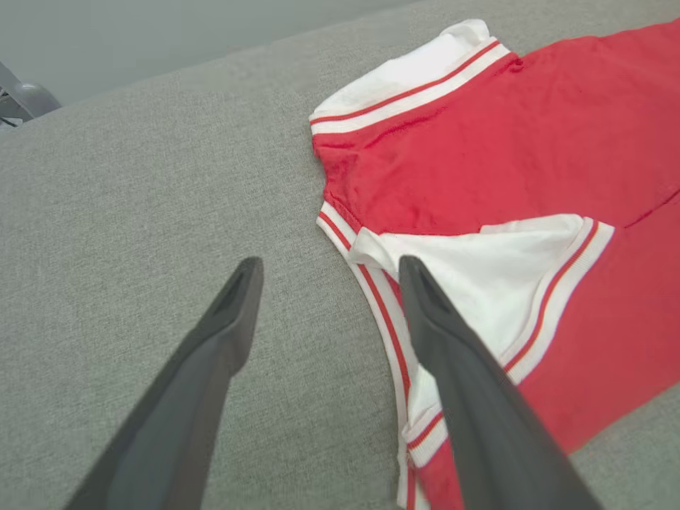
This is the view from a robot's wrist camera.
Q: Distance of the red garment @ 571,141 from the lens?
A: 24.0 centimetres, roughly.
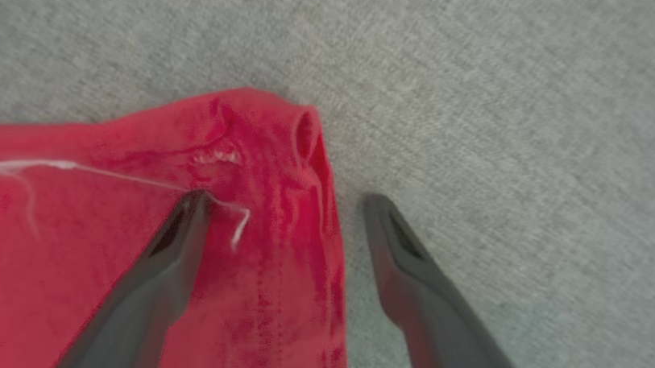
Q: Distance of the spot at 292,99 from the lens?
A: 9.6 centimetres, roughly.
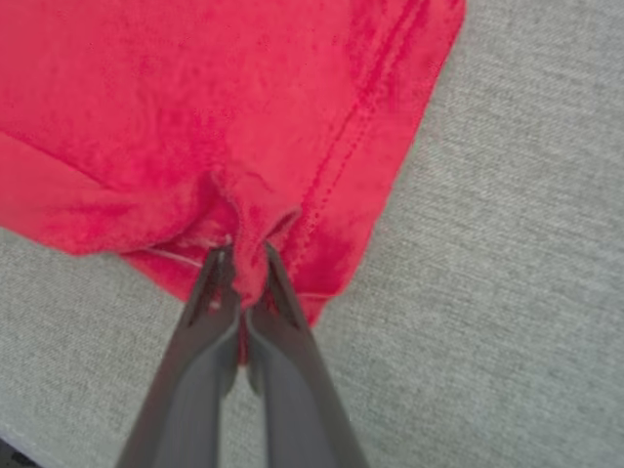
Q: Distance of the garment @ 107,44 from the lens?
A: 14.1 centimetres, roughly.
